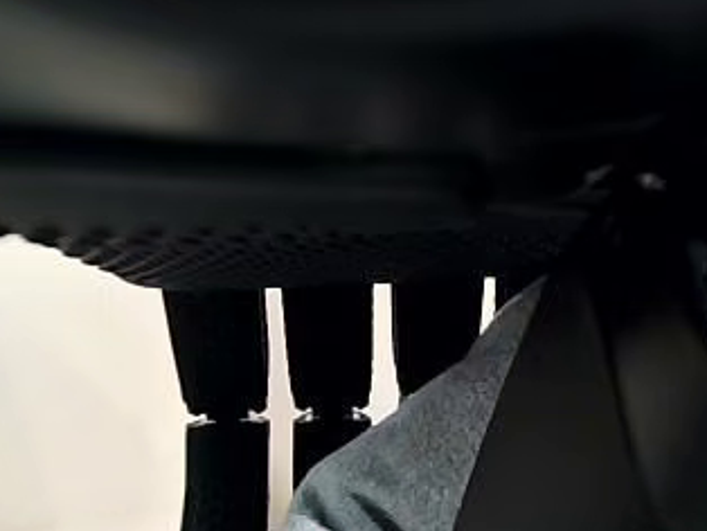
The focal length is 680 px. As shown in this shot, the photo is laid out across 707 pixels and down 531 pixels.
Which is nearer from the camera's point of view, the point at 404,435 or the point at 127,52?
the point at 127,52

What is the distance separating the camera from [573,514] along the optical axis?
0.189ft

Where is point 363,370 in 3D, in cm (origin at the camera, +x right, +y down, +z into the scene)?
(0.2, 2.1, 13.6)

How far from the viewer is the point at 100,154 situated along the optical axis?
6.3cm

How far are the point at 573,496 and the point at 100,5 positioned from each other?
0.05 meters

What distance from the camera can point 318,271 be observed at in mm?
83

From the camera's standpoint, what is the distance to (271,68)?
0.05 metres

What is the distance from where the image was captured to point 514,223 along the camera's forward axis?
6.7 cm

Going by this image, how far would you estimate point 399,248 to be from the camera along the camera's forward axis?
0.07 m

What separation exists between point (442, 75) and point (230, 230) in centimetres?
2.8

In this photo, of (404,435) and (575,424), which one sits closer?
(575,424)

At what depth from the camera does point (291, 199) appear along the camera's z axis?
0.208ft

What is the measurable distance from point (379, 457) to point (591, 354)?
0.04m

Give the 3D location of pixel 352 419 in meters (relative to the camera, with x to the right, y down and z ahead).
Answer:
(0.000, 0.032, 0.139)

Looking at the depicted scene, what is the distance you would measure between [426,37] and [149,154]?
27mm

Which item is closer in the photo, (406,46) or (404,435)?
(406,46)

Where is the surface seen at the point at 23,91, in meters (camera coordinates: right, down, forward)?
(-0.026, -0.013, 0.056)

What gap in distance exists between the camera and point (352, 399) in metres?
0.14

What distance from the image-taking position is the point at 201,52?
0.05 meters

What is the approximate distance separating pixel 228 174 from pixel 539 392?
0.04 m

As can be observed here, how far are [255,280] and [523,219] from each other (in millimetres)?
37
